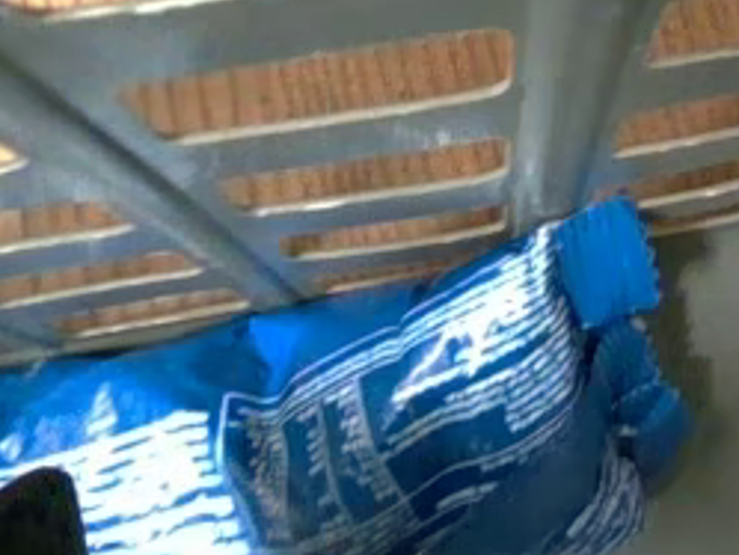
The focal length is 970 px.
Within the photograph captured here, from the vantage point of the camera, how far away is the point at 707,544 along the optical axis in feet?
0.494

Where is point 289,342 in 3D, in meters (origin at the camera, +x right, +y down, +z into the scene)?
(-0.011, 0.009, 0.143)

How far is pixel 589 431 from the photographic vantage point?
132mm

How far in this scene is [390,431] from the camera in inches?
5.38

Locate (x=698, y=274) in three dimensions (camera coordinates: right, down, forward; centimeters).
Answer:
(5.4, 0.0, 15.4)

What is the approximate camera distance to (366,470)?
137 mm

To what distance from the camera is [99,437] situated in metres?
0.145

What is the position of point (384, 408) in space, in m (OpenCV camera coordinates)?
(0.003, 0.018, 0.137)

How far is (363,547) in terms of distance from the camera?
0.137 metres

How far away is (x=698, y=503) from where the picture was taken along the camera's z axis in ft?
0.499

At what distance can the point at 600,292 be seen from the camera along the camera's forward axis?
0.128 metres

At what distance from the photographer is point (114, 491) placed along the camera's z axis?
0.467 ft
